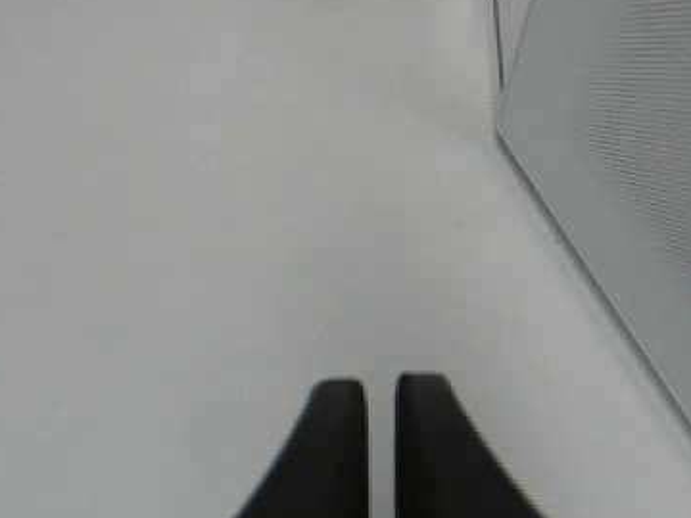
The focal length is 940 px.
<question>Looking from the camera, how much further away is pixel x=492, y=150 than pixel x=488, y=492?</question>
<answer>Behind pixel x=488, y=492, at a greater camera distance, sits pixel x=492, y=150, by 381 millimetres.</answer>
<question>What is the distance between the camera and pixel x=390, y=494?</question>
<answer>The camera is separated from pixel x=390, y=494 by 376 millimetres.</answer>
<question>Is pixel x=567, y=457 or pixel x=0, y=58 the nearer one?</question>
<answer>For pixel x=567, y=457 versus pixel x=0, y=58, closer to the camera is pixel x=567, y=457.</answer>
